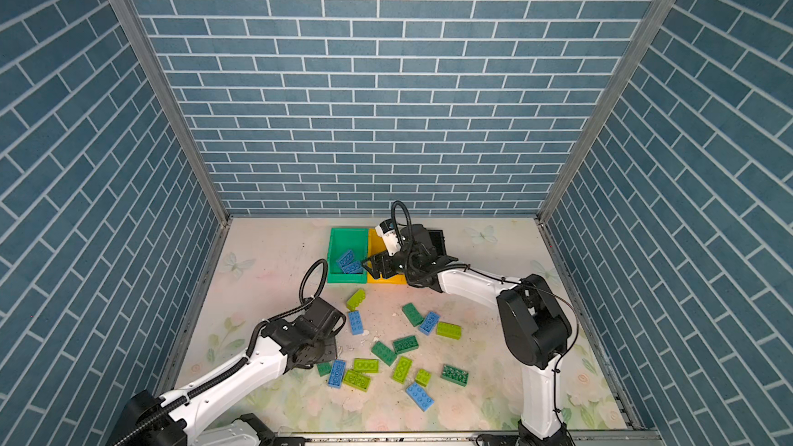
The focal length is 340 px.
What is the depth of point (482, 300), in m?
0.618
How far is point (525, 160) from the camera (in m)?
1.095
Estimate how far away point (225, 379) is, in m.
0.478
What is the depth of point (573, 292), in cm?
109.7
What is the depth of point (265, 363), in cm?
52.7
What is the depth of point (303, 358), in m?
0.600
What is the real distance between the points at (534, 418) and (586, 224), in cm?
66.7
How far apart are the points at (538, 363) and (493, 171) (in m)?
0.739
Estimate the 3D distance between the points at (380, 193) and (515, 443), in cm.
82.4
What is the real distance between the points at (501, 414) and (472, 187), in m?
0.714
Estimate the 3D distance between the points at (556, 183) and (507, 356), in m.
0.638
